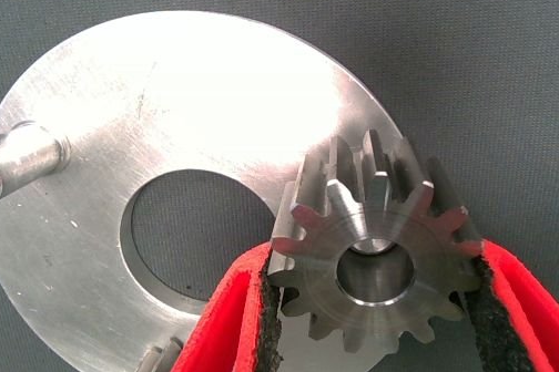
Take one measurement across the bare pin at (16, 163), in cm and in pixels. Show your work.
Real size: about 1.4 cm
Endpoints: (1, 134), (27, 184)
Size in the image = sqrt((27 - 1)^2 + (184 - 134)^2) = 56 px
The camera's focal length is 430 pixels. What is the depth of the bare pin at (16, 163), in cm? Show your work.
Depth = focal length * real size / size in the image = 430 * 1.4 / 56 = 10.8 cm
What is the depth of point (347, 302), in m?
0.084
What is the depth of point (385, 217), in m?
0.077
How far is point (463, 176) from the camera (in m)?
0.128
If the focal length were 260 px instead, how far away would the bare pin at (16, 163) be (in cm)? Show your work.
Depth = focal length * real size / size in the image = 260 * 1.4 / 56 = 6.5 cm
